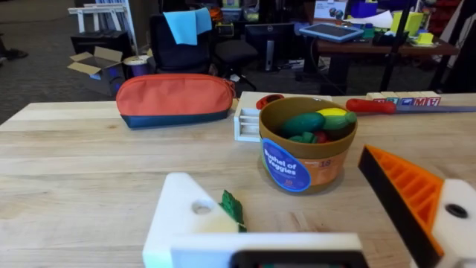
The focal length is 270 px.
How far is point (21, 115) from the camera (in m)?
0.62
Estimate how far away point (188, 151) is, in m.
0.49
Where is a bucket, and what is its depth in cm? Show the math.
Location: (303, 164)
Opposite edges: (262, 145), (349, 145)
Apparent size = 349 − 262 = 87 px
Physical size ≈ 11.6 cm
Distance from the camera = focal length × physical size ÷ apparent size = 270 × 11.6 ÷ 87 = 36.0 cm
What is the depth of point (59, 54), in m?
4.13
